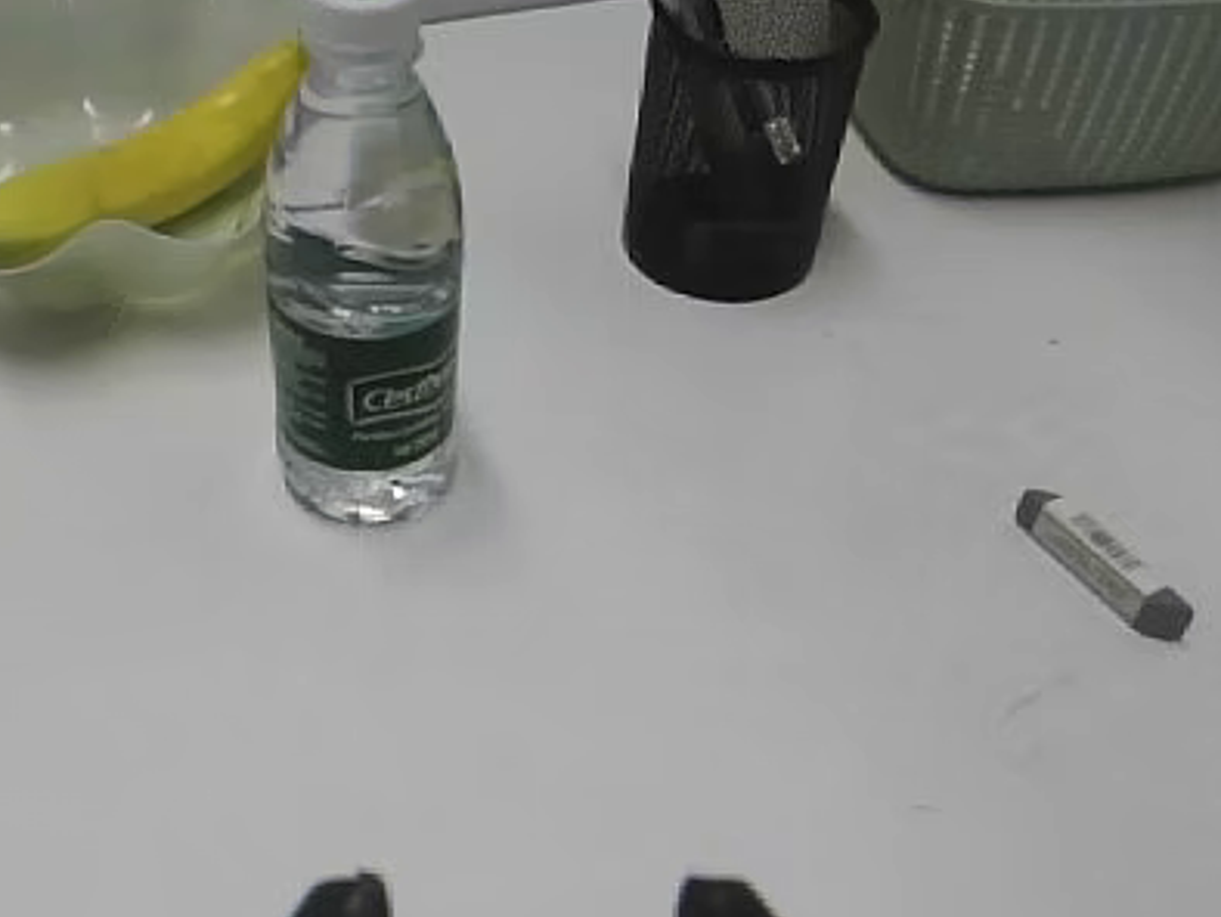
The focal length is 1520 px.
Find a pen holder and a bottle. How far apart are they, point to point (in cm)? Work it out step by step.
Pen holder: at (739, 137), depth ≈ 54.0 cm
Bottle: at (361, 168), depth ≈ 41.0 cm
Gap across the image ≈ 13.1 cm
Depth gap = 54.0 - 41.0 = 13.0 cm
Distance = √(gap across the image² + depth gap²) = √(13.1² + 13.0²) = 18.5 cm
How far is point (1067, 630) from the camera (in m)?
0.485
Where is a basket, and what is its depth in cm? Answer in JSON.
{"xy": [1076, 38], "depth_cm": 58.3}
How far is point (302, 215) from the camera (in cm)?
42.2
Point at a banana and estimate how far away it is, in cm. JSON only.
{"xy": [168, 168], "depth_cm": 57.3}
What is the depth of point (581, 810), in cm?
42.8
